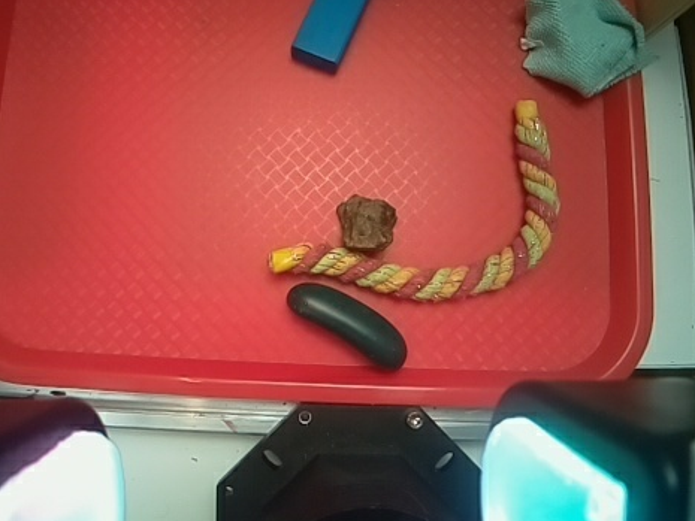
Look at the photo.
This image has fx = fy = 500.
Give me the range from the camera to the spot at pixel 271,94. (Unit: cm) Roughly is fine.
Answer: about 30 cm
Looking at this photo, what's the depth of the cloth, in cm? Roughly is fine.
Answer: about 30 cm
What is the distance between the camera and the spot at pixel 357,164, in cm? Roughly is fine.
Answer: about 30 cm
Give a pixel on the tray, and its distance along the optical axis in cm.
Answer: 130,154, 28 cm
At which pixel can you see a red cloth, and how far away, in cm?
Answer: I can't see the red cloth here.
